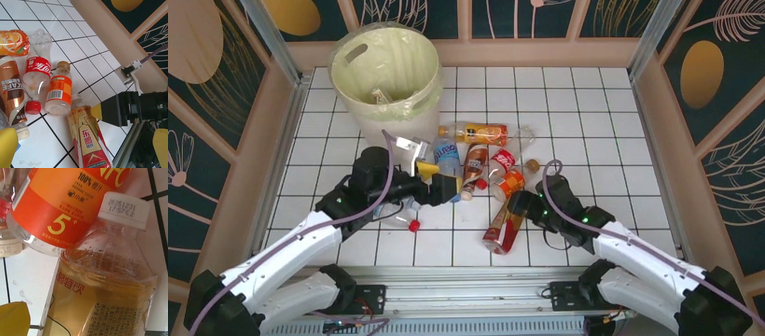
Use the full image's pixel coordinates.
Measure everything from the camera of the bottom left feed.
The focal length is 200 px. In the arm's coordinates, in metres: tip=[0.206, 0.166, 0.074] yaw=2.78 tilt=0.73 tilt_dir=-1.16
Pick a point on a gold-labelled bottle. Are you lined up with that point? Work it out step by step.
Gold-labelled bottle: pixel (101, 304)
Spot straight below the gripper: (129, 303)
Error right in the picture ≈ -0.011 m
Error up in the picture ≈ 0.001 m
Picture right, in the arm's axes = (cos(yaw), sin(yaw)) = (cos(2.78), sin(2.78)) = (-0.935, 0.354)
Picture up, in the arm's axes = (-sin(yaw), cos(yaw)) = (-0.354, -0.935)
Move = error right * picture right + error up * picture up = -0.011 * (-0.935, 0.354) + 0.001 * (-0.354, -0.935) = (0.010, -0.005) m
New position = tip + move = (0.206, 0.166) + (0.010, -0.005) = (0.216, 0.161) m
Distance to move = sqrt(0.010^2 + (-0.005)^2) = 0.011 m
Lined up (within 0.02 m)? 0.011 < 0.02, so yes
